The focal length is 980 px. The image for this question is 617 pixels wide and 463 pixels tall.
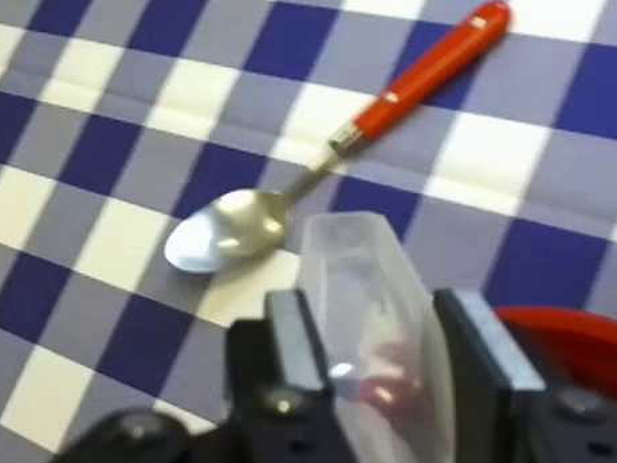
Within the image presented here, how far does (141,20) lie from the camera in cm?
58.5

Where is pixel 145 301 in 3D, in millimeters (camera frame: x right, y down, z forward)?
(-85, 36, 503)

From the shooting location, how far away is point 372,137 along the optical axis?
1.597 feet

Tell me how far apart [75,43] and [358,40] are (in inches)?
7.50

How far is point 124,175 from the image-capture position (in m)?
0.543

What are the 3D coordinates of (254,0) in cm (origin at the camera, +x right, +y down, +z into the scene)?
(-3.1, -13.0, 55.7)

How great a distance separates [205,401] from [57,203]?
0.164 m

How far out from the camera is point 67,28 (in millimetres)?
609

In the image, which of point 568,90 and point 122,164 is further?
point 122,164

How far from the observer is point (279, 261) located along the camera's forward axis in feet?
1.575

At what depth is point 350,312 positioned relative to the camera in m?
0.187

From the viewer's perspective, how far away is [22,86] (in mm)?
605

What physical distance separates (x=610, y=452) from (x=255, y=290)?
36.3 centimetres

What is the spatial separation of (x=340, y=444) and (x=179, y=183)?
41.9 cm

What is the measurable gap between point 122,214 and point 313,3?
154 mm

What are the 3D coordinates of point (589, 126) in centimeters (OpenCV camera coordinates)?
(12.1, -4.5, 44.8)

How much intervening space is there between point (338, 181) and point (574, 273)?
4.77 inches

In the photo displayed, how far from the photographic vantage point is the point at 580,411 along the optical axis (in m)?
0.132

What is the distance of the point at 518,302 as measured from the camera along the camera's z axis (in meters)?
0.427
